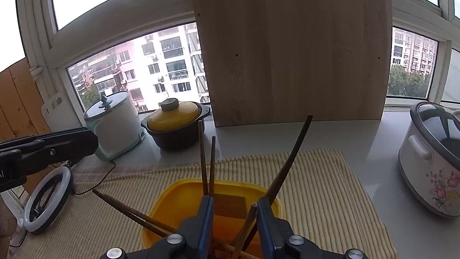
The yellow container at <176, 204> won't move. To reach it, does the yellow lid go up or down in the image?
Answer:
Down.
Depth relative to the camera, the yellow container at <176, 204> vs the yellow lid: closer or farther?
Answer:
Closer.
